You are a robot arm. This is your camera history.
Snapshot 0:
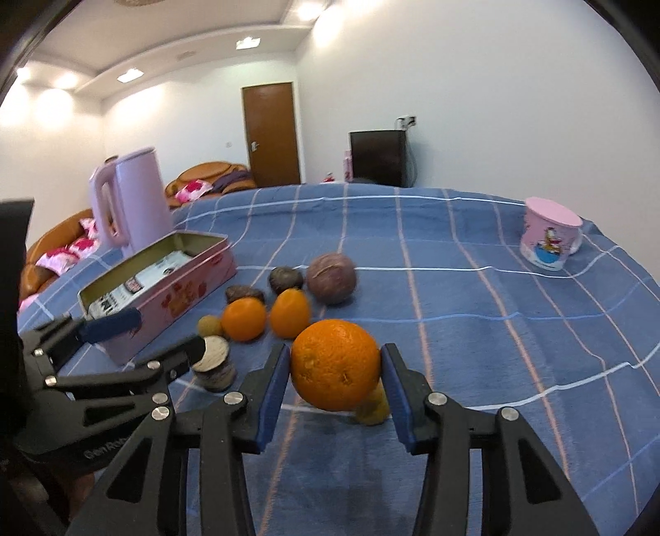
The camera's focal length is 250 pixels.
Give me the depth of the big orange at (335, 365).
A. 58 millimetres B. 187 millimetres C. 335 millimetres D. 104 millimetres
D
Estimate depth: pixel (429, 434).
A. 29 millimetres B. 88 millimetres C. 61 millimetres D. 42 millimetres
C
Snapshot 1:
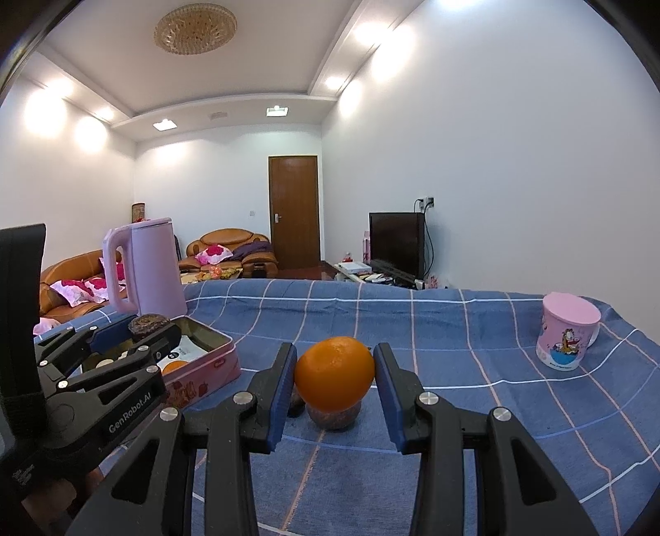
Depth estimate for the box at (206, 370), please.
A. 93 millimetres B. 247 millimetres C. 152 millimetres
B
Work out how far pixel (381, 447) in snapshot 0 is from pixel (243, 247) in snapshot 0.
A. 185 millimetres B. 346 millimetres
B
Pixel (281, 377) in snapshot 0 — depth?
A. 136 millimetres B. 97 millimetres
B
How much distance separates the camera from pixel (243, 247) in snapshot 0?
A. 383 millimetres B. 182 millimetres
A
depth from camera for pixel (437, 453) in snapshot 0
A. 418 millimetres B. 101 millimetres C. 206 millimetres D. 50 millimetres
D
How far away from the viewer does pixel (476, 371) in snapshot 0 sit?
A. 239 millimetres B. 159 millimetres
B
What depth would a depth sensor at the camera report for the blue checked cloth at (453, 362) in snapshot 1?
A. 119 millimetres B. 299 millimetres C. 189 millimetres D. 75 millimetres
B
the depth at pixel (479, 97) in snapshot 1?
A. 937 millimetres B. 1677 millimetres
A
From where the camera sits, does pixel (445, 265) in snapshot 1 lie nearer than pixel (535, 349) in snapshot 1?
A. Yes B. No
B
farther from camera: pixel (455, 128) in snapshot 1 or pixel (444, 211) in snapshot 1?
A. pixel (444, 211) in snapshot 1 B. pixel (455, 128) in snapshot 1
A
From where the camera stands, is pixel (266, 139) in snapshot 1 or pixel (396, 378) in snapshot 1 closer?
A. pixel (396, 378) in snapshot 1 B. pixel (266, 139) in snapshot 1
A
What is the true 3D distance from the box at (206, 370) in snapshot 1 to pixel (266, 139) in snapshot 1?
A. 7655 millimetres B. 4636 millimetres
B
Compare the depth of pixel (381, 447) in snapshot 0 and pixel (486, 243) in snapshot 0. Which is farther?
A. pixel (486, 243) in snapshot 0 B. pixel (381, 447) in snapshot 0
A
